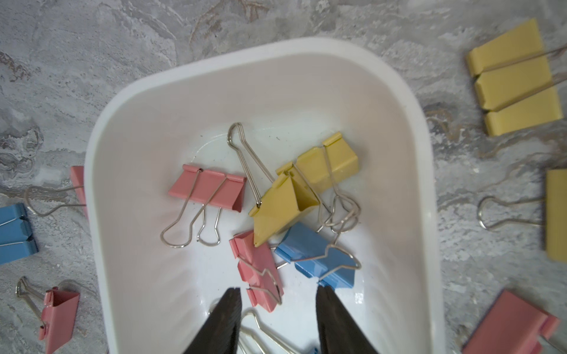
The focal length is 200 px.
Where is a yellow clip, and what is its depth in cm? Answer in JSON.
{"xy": [311, 164], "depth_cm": 13.1}
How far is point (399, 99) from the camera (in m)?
0.077
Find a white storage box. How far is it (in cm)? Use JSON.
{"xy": [154, 294], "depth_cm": 14.9}
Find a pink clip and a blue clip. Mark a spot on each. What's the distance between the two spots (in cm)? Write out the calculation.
Pink clip: pixel (257, 263), depth ~ 13.9 cm
Blue clip: pixel (329, 263), depth ~ 13.7 cm
Difference across the image ~ 5.0 cm
Depth difference = 13.9 - 13.7 = 0.2 cm
Straight-line distance = sqrt(difference across the image**2 + depth difference**2) = sqrt(5.0**2 + 0.2**2) = 5.0 cm
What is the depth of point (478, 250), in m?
0.128
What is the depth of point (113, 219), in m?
0.121
